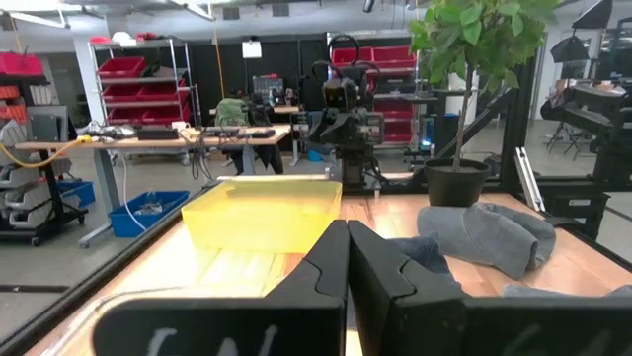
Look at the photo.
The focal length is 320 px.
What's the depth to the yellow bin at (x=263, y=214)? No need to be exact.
Approximately 0.52 metres.

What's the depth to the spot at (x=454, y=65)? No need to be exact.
Approximately 0.51 metres.

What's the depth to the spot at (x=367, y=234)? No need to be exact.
Approximately 0.09 metres.

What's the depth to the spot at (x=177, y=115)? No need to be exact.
Approximately 4.42 metres.

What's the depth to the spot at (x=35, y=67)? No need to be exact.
Approximately 2.47 metres.

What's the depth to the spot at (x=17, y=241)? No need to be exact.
Approximately 2.60 metres.

